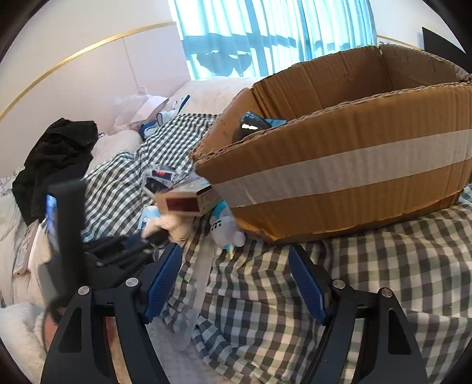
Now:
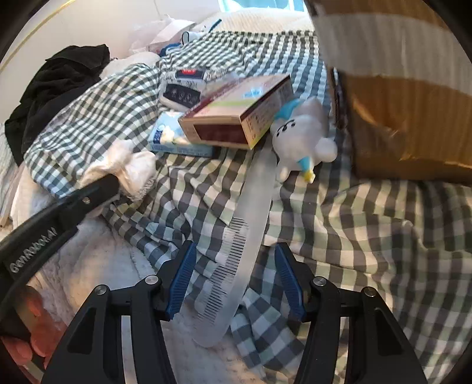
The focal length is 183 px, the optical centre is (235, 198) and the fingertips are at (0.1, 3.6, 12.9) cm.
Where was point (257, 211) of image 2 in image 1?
[204, 273]
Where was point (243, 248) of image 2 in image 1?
[196, 294]
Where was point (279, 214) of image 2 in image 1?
[215, 275]
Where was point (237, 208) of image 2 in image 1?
[193, 273]
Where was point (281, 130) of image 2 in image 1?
[214, 226]
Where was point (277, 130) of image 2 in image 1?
[212, 225]
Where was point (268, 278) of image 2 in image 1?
[211, 310]
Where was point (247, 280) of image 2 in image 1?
[199, 311]
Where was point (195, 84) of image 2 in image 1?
[166, 182]
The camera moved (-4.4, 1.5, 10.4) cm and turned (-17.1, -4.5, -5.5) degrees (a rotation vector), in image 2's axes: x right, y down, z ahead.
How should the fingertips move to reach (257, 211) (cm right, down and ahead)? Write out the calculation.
Match in image 1: (204, 273)
Lens distortion: too large to triangulate
Depth by eye ≈ 13.2 cm
Right of the camera = (x − centre x) × depth / focal length = (257 − 235) × 13.2 / 183 = 1.6 cm
Down from the camera = (y − centre y) × depth / focal length = (211 − 198) × 13.2 / 183 = 0.9 cm
From the fingertips = (right, down, depth) − fingertips = (1.6, 0.9, 13.2) − (0.1, 3.6, 12.9) = (1.5, -2.7, 0.3) cm
Would the fingertips close on that exact spot? no
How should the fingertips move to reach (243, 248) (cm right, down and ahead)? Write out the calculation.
Match in image 1: (196, 294)
Lens distortion: too large to triangulate
Depth by eye ≈ 12.5 cm
Right of the camera = (x − centre x) × depth / focal length = (243 − 235) × 12.5 / 183 = 0.5 cm
Down from the camera = (y − centre y) × depth / focal length = (248 − 198) × 12.5 / 183 = 3.4 cm
From the fingertips = (right, down, depth) − fingertips = (0.5, 3.4, 12.5) − (0.1, 3.6, 12.9) = (0.4, -0.2, -0.4) cm
Would the fingertips close on that exact spot? yes
